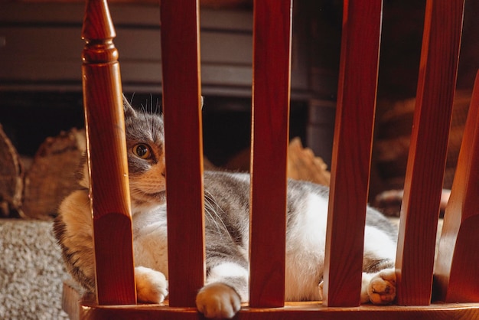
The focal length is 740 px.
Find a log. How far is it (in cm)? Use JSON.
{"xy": [53, 174], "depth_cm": 118.6}
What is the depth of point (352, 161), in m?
0.506
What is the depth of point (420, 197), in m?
0.515
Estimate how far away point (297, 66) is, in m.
1.248
